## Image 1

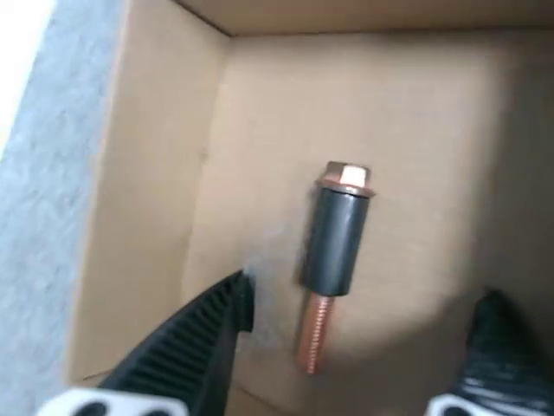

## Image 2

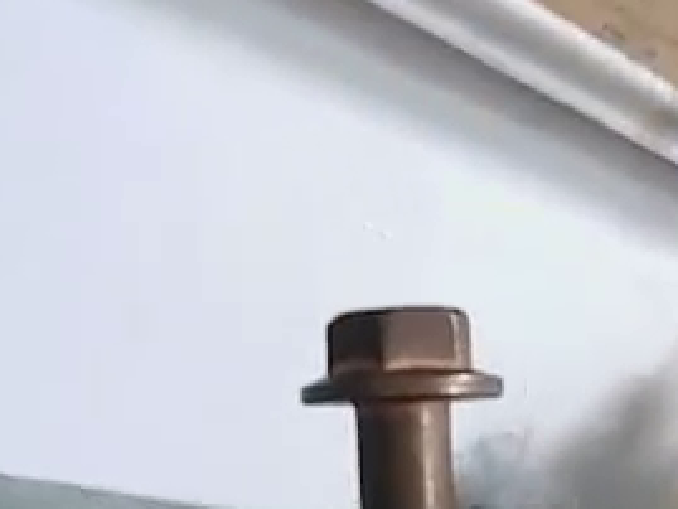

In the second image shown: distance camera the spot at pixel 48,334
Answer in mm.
462 mm
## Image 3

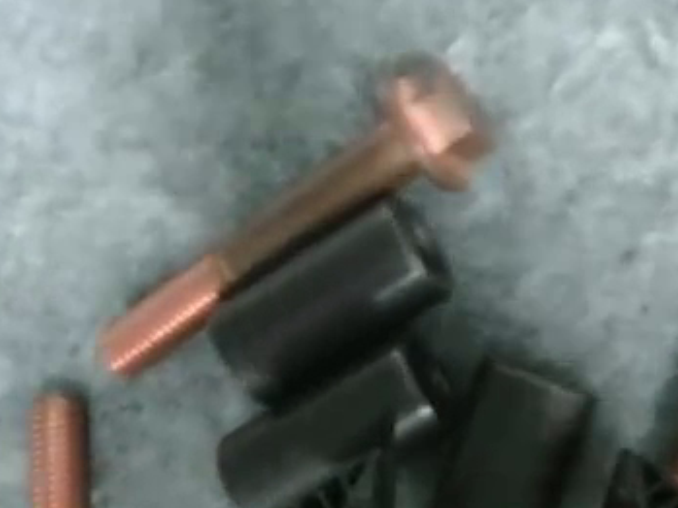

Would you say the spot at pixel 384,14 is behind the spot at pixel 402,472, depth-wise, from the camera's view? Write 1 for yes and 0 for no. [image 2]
1
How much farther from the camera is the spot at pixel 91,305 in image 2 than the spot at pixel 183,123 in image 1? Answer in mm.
300 mm
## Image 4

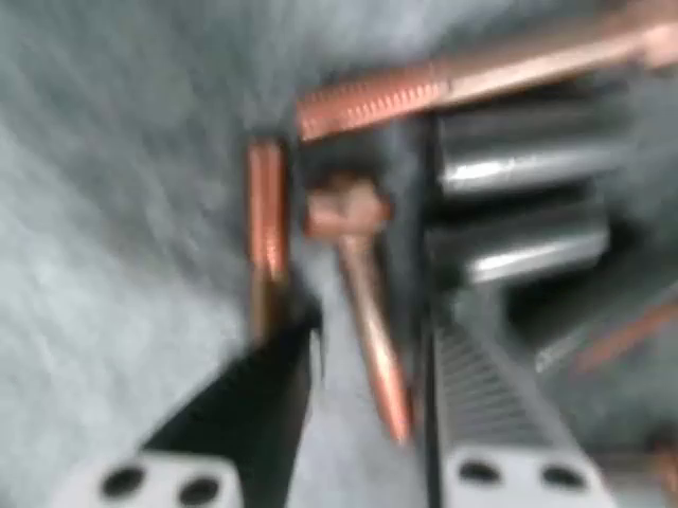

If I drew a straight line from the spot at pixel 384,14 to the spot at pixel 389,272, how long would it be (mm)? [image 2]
115 mm
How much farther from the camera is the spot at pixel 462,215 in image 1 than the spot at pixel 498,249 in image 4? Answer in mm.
27 mm
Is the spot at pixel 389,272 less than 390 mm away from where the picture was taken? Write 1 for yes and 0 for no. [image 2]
0
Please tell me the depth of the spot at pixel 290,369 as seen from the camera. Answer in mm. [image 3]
132 mm
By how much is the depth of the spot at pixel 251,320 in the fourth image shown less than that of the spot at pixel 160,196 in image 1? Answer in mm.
46 mm
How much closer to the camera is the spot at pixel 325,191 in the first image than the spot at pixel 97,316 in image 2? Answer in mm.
332 mm
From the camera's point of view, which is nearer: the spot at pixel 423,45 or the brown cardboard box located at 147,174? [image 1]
the spot at pixel 423,45
